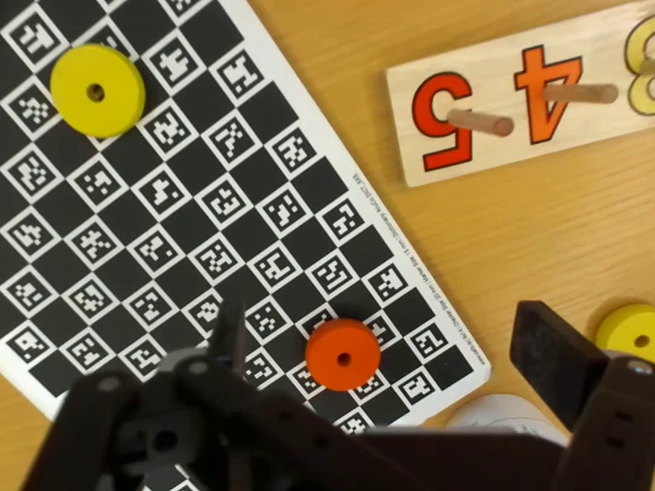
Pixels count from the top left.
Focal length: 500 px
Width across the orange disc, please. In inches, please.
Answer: ~1.4 inches
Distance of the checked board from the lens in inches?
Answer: ~9.1 inches
